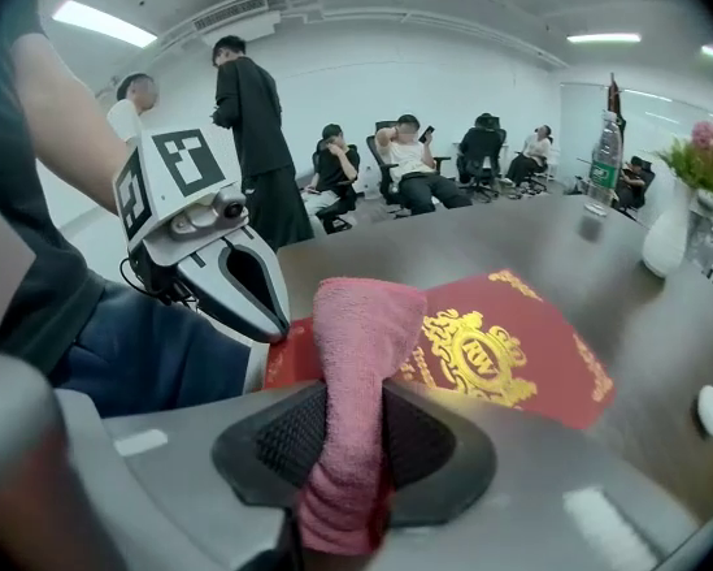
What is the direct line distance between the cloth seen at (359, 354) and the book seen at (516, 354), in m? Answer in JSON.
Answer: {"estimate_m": 0.126}
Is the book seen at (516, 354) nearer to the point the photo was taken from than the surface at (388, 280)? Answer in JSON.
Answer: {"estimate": true}
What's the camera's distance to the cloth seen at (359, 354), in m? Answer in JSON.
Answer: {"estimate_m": 0.106}
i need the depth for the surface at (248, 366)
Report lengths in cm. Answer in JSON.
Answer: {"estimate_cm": 20.8}
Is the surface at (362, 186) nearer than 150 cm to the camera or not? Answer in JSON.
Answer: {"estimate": false}
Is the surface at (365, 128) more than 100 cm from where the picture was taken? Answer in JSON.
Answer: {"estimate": true}
